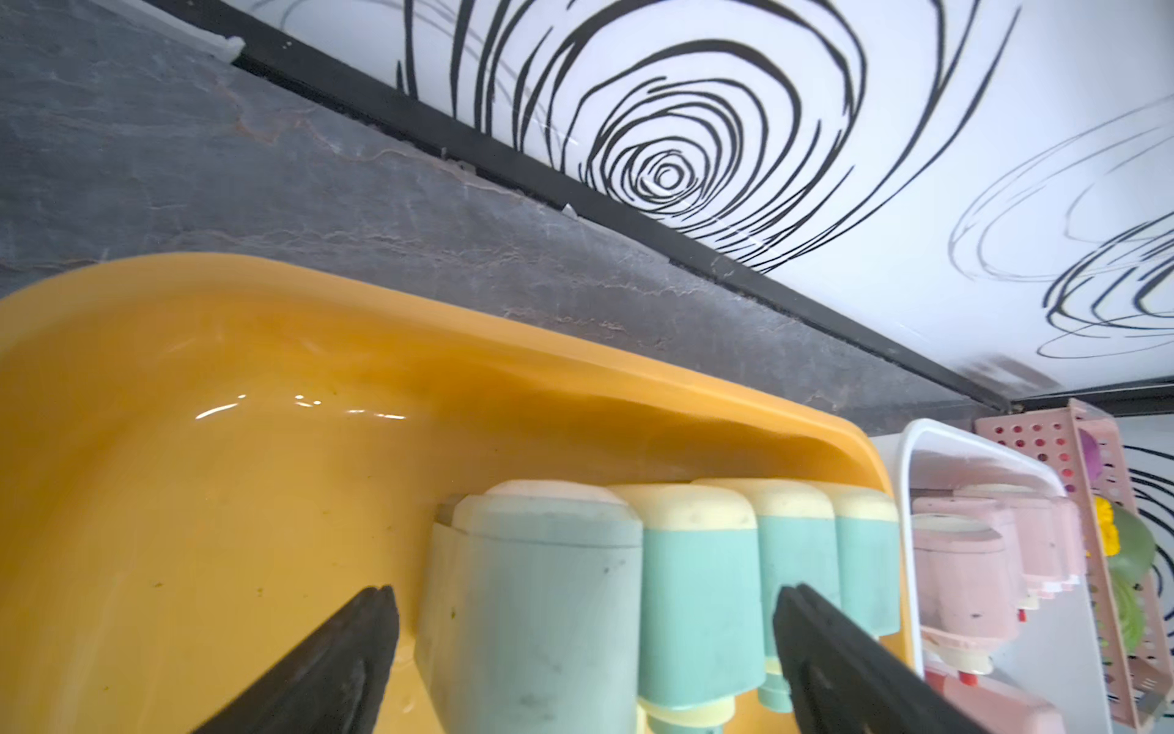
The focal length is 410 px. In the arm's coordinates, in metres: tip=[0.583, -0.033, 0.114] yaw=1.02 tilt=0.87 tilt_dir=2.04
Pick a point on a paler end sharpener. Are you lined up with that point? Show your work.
Paler end sharpener: at (540, 604)
Where the gripper would land, going straight down: (561, 592)
Error right in the picture ~ -0.005 m
Error up in the picture ~ -0.002 m
Picture right, in the arm's axes = (cos(yaw), sin(yaw)) = (cos(1.02), sin(1.02)) = (0.523, 0.852)
Picture up, in the arm's axes = (-sin(yaw), cos(yaw)) = (-0.852, 0.523)
Move = error right * picture right + error up * picture up = -0.005 * (0.523, 0.852) + (-0.002) * (-0.852, 0.523) = (-0.001, -0.005) m
Goal = tip + move = (0.583, -0.033) + (-0.001, -0.005) = (0.582, -0.038) m
Length of the move = sqrt((-0.001)**2 + (-0.005)**2) = 0.005 m
Lined up (within 0.02 m)? 0.005 < 0.02, so yes
